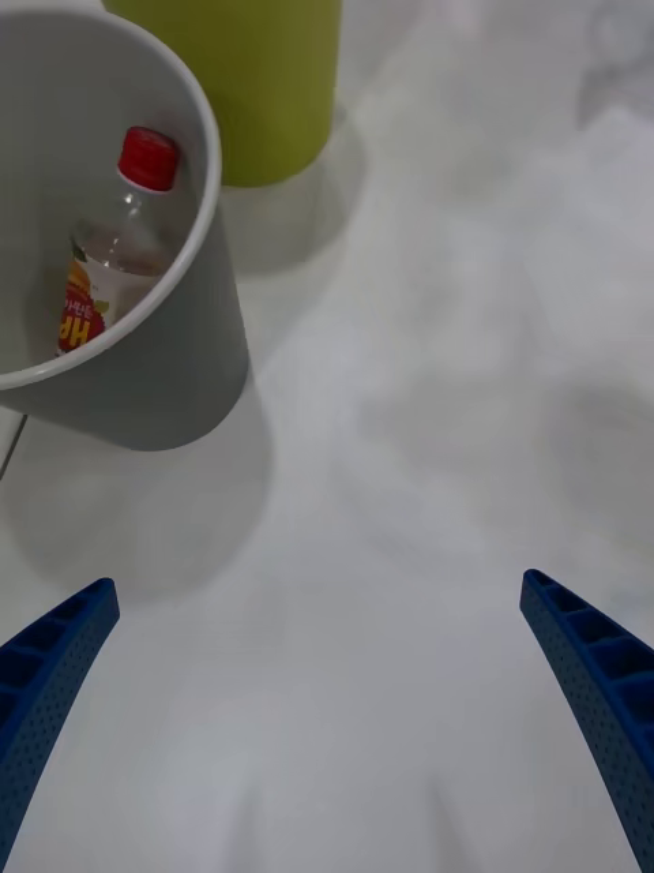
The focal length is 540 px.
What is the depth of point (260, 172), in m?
0.482
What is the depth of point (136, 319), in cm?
21.9
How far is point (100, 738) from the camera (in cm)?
39.2
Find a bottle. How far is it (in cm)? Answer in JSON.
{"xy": [115, 259], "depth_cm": 33.4}
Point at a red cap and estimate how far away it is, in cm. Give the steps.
Position in the image: (146, 158)
Opposite edges: (121, 151), (176, 166)
Apparent size = √((176 - 121)² + (166 - 151)²) = 57 px
Actual size ≈ 3.3 cm
Distance from the camera = focal length · actual size / apparent size = 540 · 3.3 / 57 = 31.3 cm
